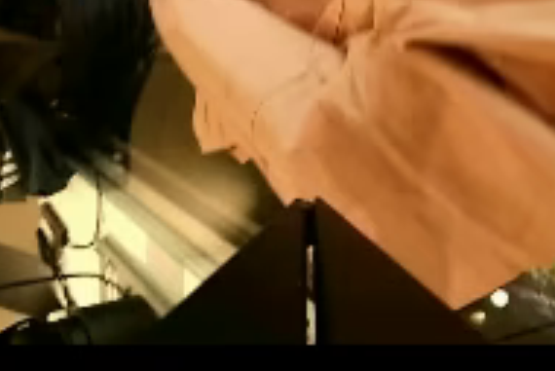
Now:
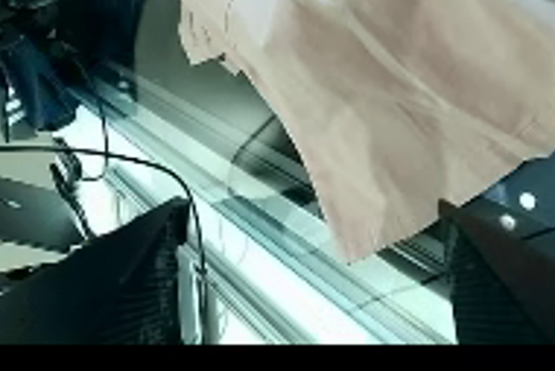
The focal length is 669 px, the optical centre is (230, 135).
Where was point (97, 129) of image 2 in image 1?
[91, 199]
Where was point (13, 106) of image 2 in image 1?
[7, 170]
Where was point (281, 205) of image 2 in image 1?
hidden
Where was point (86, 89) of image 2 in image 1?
[83, 158]
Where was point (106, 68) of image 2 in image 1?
[103, 140]
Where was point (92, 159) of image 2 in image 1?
[83, 226]
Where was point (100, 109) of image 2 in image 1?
[97, 180]
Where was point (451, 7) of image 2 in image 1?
[468, 133]
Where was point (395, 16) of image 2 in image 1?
[417, 135]
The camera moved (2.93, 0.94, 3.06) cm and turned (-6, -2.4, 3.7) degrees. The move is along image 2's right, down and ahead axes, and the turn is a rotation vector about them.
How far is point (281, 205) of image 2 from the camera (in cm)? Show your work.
Match in image 1: hidden, so can't triangulate
Depth by eye ≈ 54.6 cm
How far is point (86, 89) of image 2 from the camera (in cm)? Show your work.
Match in image 1: (83, 158)
Lens distortion: small
Without the rotation = (83, 158) rotated by (6, 2.4, -3.7) degrees = (111, 96)
Shift in x = 111 - 86 = 25 px
Pixels from centre = 111 - 230 = -119 px
Depth = (focal length * move right - pixels from centre * move ahead) / shift = (669 * 2.93 - (-119) * 3.06) / 25 = (1960.17 - (-364.14)) / 25 = 2324.31 / 25 = 93.0 cm
